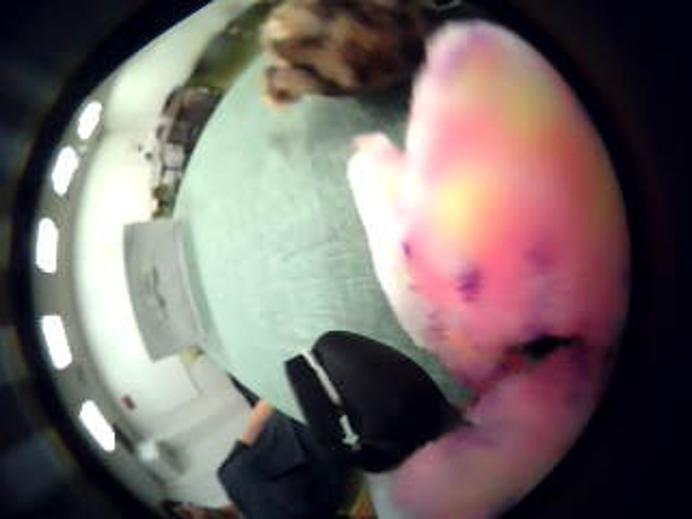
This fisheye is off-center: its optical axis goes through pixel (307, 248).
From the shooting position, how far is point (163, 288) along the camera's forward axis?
296 mm

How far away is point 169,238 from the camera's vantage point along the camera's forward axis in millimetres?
327

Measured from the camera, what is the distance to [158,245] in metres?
0.31
